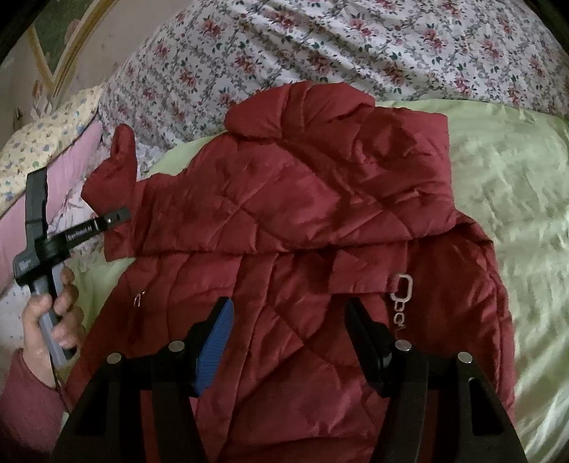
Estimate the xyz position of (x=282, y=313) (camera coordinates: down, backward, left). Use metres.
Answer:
(0.070, -0.187, 0.002)

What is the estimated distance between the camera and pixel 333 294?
18.1 centimetres

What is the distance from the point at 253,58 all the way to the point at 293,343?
18.88 inches

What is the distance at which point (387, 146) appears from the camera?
22.1 cm

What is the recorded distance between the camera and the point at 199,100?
17.73 inches

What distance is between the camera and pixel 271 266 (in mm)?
222

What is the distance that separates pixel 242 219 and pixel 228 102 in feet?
1.17

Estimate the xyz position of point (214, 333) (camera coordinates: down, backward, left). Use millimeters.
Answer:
(42, -85, 29)

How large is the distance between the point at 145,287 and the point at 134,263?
7.1 cm

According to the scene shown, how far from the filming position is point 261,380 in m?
0.15

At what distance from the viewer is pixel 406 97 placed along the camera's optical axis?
1.137 ft

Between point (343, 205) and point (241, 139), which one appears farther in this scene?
point (241, 139)

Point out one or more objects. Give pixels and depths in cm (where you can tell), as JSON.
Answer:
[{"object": "light green sheet", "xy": [523, 195]}, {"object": "floral quilt", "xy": [357, 43]}, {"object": "dark red quilted jacket", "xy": [301, 217], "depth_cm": 21.9}]

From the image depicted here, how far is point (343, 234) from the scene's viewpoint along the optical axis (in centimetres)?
19.5

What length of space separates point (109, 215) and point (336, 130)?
307 mm

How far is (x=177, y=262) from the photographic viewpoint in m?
0.27

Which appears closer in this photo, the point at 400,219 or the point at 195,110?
the point at 400,219

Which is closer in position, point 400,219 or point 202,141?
point 400,219
